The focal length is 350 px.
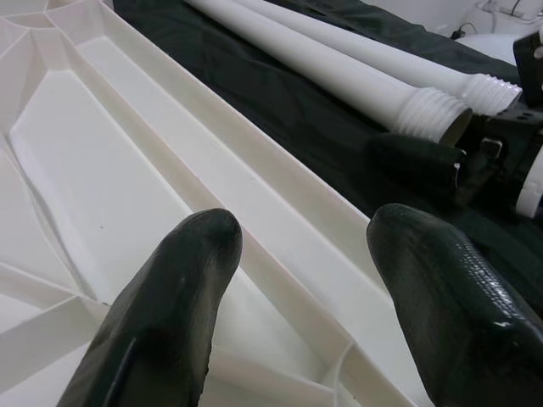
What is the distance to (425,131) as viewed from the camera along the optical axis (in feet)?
0.790

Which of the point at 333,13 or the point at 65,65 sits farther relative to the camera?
the point at 333,13

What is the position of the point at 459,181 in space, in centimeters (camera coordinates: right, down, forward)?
(11.9, -1.2, 21.4)

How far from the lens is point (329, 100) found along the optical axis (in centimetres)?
29.8

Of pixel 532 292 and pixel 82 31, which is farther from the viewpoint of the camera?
pixel 82 31

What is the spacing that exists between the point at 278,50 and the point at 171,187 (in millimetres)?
213

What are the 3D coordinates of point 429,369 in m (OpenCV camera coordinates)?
(0.031, 0.034, 0.067)

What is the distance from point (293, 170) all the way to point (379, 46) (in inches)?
8.01

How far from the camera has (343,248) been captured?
17.3 centimetres

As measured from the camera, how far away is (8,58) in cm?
23.5

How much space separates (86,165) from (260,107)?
0.135 metres

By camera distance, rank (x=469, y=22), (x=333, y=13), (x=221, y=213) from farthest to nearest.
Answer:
(x=469, y=22)
(x=333, y=13)
(x=221, y=213)

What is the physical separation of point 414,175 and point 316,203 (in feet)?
0.278

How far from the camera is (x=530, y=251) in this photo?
0.666ft

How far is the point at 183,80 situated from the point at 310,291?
0.180 m

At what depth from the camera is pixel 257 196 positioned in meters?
0.196

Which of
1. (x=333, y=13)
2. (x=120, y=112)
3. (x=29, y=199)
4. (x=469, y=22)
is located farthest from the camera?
(x=469, y=22)

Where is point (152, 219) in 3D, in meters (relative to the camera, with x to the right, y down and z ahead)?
(-0.062, 0.009, 0.173)

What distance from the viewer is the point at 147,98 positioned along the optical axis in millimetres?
250

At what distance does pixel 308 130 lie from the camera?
0.845 feet

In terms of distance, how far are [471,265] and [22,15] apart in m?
0.346

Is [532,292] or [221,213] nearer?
[221,213]

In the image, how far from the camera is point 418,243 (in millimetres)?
73
